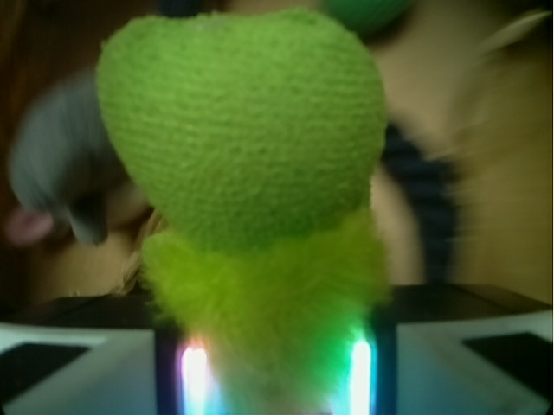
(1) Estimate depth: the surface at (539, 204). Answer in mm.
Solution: 102 mm.
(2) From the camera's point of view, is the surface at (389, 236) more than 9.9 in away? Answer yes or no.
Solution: No.
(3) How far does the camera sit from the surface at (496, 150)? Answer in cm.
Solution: 10.4 cm.
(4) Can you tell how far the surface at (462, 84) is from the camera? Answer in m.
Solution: 0.109 m.
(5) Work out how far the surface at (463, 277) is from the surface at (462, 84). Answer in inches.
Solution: 3.0 in.
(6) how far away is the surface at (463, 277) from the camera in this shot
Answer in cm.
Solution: 10.4 cm.
